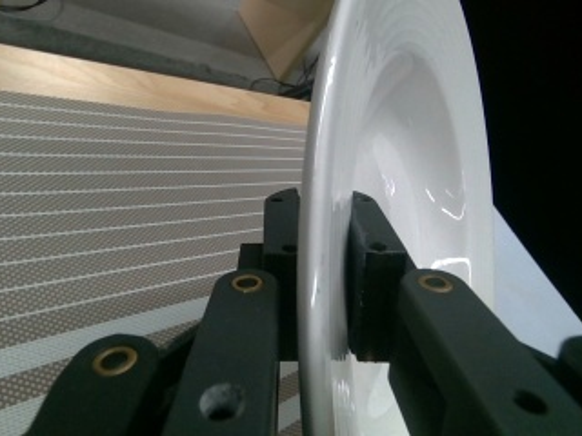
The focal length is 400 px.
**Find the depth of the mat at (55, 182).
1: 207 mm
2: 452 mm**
1

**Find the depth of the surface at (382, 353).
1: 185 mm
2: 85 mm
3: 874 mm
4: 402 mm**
2

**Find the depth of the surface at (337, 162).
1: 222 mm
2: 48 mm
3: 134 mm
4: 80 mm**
4

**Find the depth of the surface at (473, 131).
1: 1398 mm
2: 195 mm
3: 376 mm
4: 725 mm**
2

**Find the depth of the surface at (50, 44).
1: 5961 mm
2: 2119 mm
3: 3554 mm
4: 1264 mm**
4

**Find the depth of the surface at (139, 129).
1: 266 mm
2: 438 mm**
1

